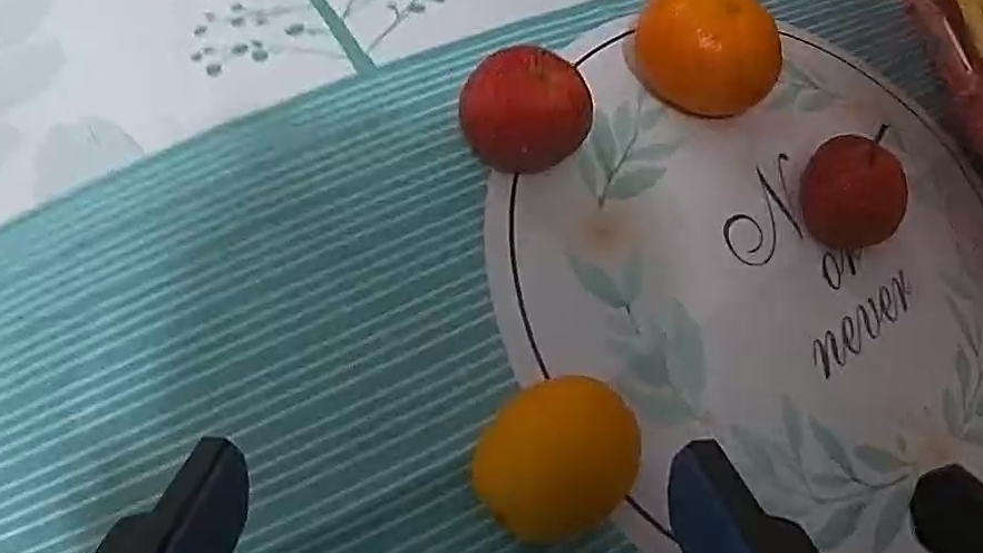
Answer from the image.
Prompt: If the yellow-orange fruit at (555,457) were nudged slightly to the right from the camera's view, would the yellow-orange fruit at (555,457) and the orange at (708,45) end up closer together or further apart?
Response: closer together

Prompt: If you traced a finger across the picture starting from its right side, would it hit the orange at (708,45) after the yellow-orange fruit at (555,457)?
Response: no

